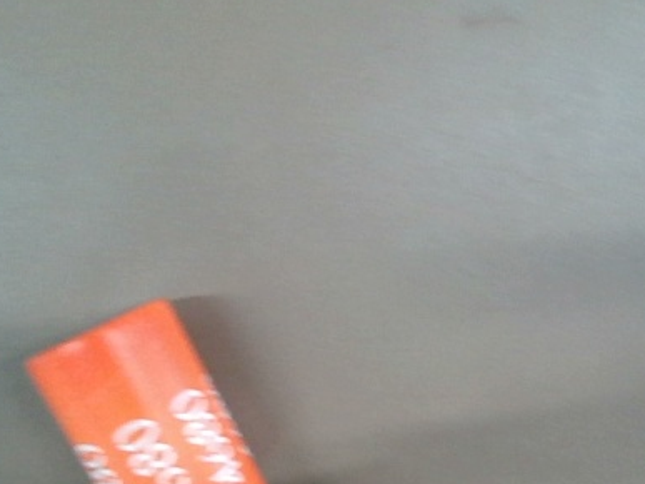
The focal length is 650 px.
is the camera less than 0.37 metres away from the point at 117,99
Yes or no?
Yes

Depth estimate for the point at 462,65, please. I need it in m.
0.249 metres

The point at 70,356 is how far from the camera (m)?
0.203 metres

